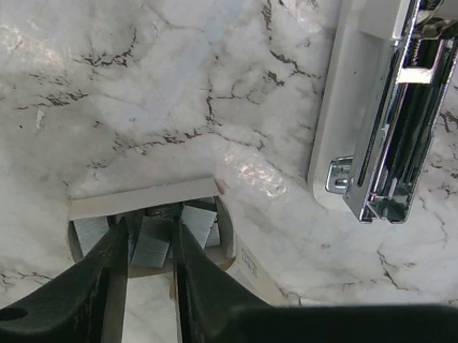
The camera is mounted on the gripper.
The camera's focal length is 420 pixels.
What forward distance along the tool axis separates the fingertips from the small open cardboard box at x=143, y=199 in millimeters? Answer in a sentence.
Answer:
The forward distance from the fingertips along the tool axis to the small open cardboard box at x=143, y=199 is 11 mm.
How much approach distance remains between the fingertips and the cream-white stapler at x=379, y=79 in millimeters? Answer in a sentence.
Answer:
The forward distance from the fingertips along the tool axis to the cream-white stapler at x=379, y=79 is 14 mm.
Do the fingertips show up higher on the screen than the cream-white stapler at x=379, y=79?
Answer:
No.
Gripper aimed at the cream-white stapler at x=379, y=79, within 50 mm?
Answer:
No.
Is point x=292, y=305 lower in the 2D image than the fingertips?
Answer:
Yes.
